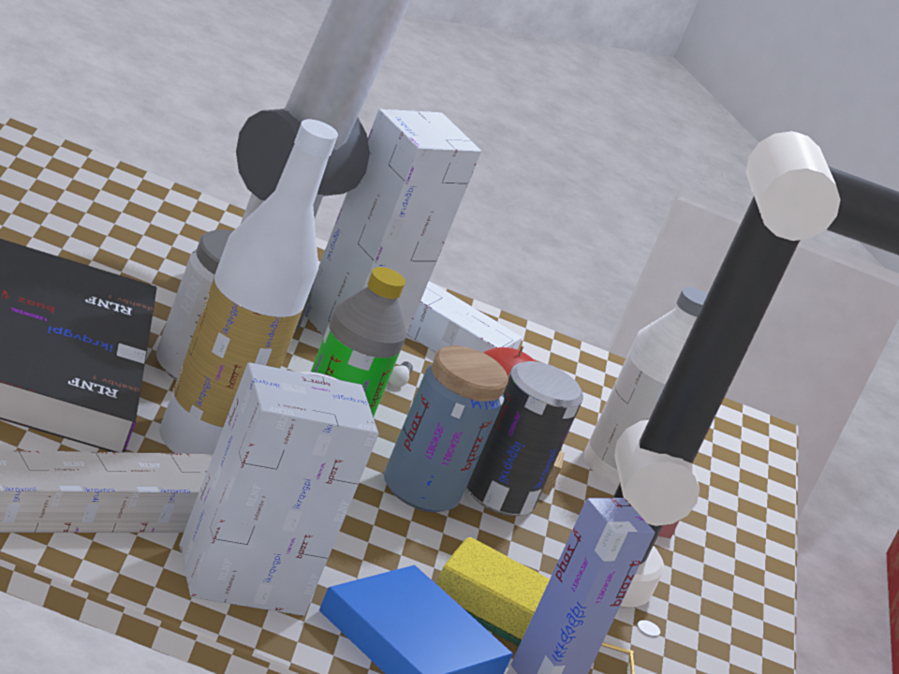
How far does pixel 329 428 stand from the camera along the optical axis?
6.263 feet

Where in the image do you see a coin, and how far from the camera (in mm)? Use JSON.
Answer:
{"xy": [648, 628], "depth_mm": 2157}

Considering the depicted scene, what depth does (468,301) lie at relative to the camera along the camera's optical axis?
8.433 feet

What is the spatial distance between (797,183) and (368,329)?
0.406m

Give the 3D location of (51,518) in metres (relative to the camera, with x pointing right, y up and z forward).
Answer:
(-0.301, -0.137, 1.963)

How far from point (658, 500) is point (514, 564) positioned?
13.1cm

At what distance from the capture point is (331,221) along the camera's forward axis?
438.4 centimetres

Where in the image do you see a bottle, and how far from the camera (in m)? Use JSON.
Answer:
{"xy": [365, 336], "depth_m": 2.193}

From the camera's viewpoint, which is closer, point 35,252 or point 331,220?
point 35,252

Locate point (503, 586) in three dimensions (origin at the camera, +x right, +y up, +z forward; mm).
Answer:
(43, -199, 2069)

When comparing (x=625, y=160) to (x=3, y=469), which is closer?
(x=3, y=469)

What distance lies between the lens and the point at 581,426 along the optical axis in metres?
2.428

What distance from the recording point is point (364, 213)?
234.8 cm

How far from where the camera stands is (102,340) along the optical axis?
2.180 metres

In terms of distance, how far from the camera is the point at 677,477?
2118 mm

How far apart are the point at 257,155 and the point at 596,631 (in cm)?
56.5

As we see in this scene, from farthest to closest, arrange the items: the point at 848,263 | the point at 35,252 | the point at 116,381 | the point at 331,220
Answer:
the point at 331,220 > the point at 848,263 > the point at 35,252 > the point at 116,381

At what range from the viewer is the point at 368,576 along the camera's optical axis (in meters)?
2.078

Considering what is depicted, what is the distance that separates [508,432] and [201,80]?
2.604 m
